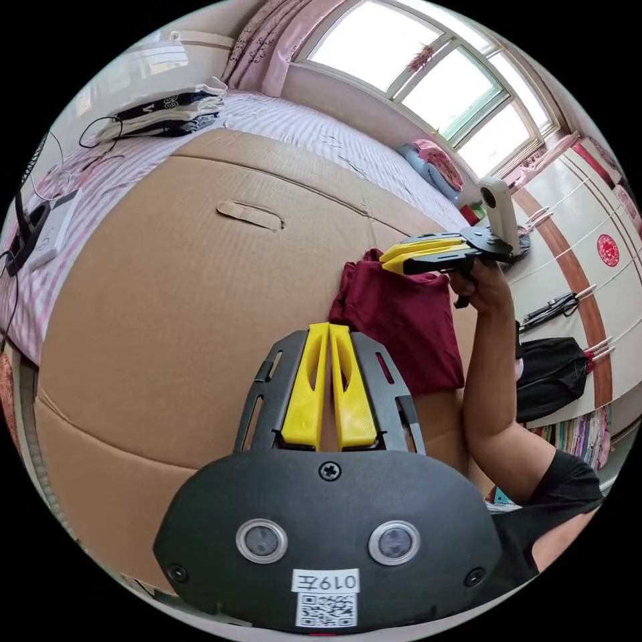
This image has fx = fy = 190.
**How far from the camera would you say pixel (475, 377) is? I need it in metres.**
About 0.308 m

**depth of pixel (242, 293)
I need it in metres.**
About 0.232 m

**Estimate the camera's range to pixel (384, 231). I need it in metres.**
About 0.479 m

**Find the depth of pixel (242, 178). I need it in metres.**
About 0.316 m

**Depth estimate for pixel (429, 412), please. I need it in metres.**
About 0.305 m

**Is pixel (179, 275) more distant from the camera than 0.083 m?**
Yes

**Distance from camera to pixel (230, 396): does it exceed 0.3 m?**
No

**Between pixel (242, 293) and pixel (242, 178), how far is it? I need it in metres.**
About 0.304 m

